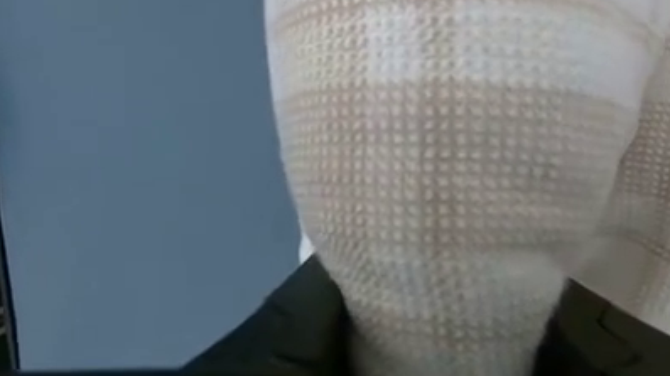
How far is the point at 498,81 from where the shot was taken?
0.068 m

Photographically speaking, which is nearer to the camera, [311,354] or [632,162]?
[311,354]

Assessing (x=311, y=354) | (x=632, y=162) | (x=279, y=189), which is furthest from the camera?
(x=279, y=189)

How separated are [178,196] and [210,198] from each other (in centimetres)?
1.7

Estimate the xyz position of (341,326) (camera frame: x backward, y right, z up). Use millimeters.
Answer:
(-74, 1, -18)

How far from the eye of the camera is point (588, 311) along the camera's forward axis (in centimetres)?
7.2

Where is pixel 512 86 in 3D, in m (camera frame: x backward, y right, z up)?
(-0.069, 0.023, 0.013)

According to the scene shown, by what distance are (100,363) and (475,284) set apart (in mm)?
243

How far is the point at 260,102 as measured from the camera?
17.5 centimetres

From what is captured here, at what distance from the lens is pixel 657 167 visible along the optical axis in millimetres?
109

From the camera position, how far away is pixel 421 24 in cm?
6.8

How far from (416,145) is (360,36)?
1.6 centimetres

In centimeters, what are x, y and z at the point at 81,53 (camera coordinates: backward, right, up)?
(-22.6, -10.2, 5.5)

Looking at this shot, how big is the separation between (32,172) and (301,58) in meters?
0.236

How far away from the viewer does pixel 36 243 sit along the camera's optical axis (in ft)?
0.916

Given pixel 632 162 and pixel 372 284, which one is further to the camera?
pixel 632 162

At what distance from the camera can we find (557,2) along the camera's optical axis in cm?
6.9

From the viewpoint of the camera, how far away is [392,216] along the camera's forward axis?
0.073 metres

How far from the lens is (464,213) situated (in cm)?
7.1

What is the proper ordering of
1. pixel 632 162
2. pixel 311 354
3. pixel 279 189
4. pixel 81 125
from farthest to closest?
pixel 81 125 > pixel 279 189 > pixel 632 162 > pixel 311 354

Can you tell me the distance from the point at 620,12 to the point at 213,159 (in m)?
0.146

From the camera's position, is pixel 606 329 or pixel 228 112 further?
pixel 228 112

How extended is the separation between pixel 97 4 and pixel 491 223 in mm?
196
